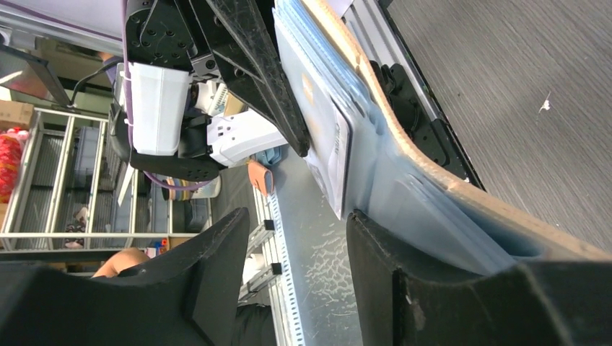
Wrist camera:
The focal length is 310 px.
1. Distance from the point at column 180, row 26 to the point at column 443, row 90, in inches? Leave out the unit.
14
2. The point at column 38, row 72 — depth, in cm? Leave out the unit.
49
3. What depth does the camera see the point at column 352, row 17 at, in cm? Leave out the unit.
64
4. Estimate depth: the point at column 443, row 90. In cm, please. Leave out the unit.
45
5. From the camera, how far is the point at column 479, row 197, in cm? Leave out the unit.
8
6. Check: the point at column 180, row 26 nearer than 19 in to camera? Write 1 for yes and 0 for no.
1
